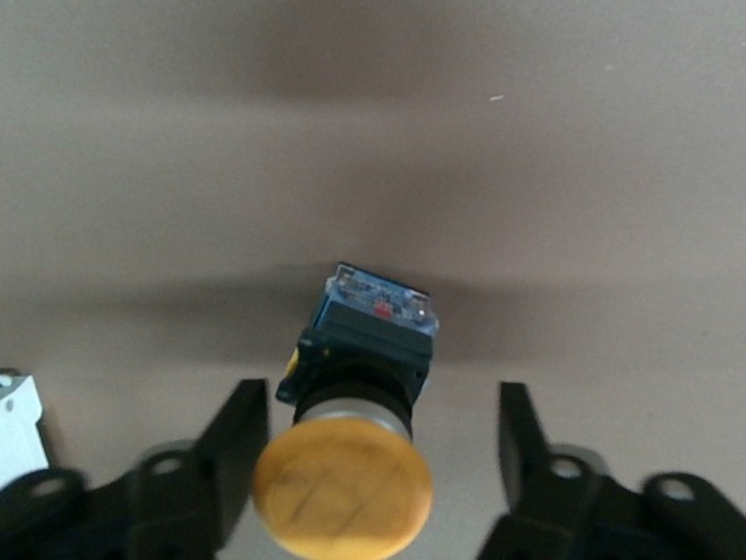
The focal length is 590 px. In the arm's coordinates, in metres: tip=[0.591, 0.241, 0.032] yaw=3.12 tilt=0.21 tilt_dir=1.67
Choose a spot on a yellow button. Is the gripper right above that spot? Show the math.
Yellow button: pixel (344, 492)
Spot straight below the gripper: (387, 412)
Offset right in the image ≈ -0.007 m
Offset up in the image ≈ 0.014 m (measured parallel to the ground, though from here the point appears below the landing spot)
Image right, in the arm's axes = (cos(yaw), sin(yaw)) = (cos(3.12), sin(3.12)) = (-1.000, 0.022)
Image up, in the arm's axes = (-sin(yaw), cos(yaw)) = (-0.022, -1.000)
Move = offset right × image right + offset up × image up = -0.007 × (-1.000, 0.022) + 0.014 × (-0.022, -1.000) = (0.007, -0.014) m
Goal = tip + move = (0.591, 0.241) + (0.007, -0.014) = (0.598, 0.227) m
Length of the move = √(0.007² + (-0.014)²) = 0.016 m
Lined up (within 0.02 m)? 0.016 < 0.02, so yes
